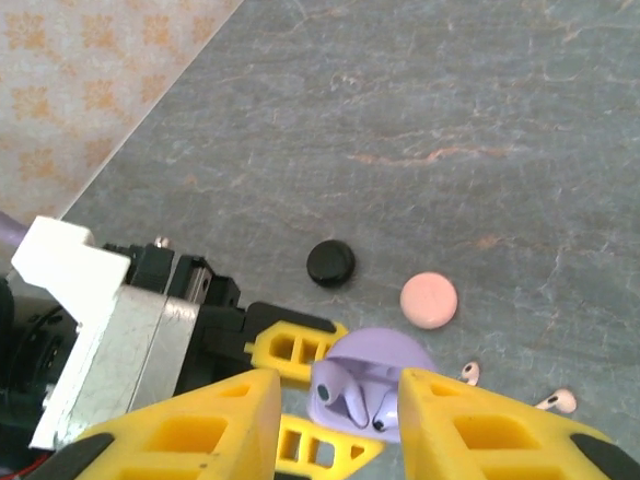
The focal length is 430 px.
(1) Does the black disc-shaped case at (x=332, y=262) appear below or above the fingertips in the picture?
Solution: The black disc-shaped case at (x=332, y=262) appears above the fingertips in the picture.
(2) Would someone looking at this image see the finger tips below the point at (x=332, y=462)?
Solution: No.
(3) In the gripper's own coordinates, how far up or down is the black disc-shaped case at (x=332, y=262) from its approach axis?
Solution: It's 14.2 centimetres down in the gripper's frame.
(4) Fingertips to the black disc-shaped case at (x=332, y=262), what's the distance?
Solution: Close to 32.4 centimetres.
